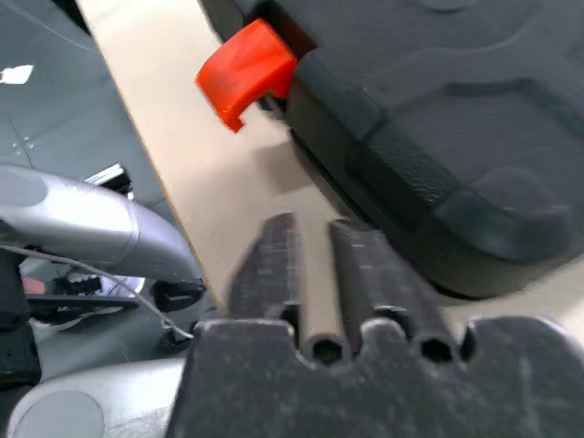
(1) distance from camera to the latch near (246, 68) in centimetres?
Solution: It's 13.7 cm away.
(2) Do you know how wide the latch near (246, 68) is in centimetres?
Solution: 3.7 cm or so.
